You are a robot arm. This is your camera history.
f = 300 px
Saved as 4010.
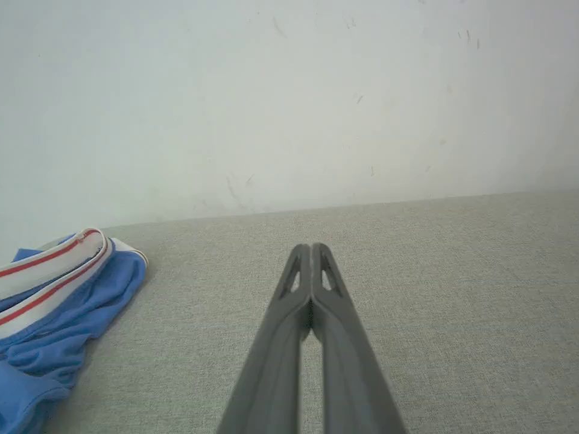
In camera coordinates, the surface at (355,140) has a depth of 513 mm.
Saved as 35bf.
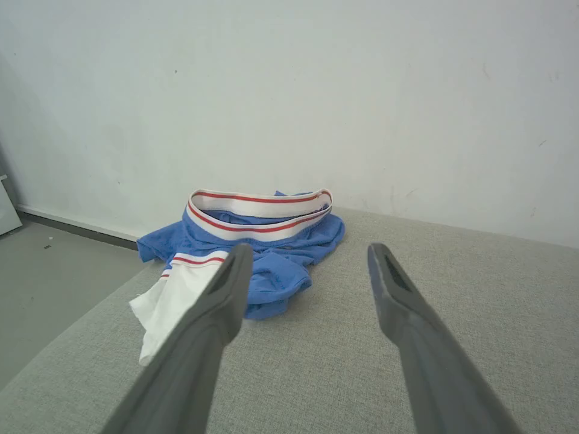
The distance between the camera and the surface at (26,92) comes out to 983 mm.
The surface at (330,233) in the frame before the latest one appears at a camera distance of 369 mm.
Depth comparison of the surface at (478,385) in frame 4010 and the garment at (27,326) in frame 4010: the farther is the garment at (27,326) in frame 4010.
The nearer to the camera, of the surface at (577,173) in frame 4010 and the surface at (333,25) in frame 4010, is the surface at (333,25) in frame 4010.
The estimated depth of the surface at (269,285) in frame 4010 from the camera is 299 mm.
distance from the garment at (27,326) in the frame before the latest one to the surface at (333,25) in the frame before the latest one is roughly 481 mm
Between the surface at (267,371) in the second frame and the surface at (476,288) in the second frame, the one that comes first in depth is the surface at (267,371) in the second frame.
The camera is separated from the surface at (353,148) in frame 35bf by 619 mm.
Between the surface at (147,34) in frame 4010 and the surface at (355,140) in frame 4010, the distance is 342 mm.
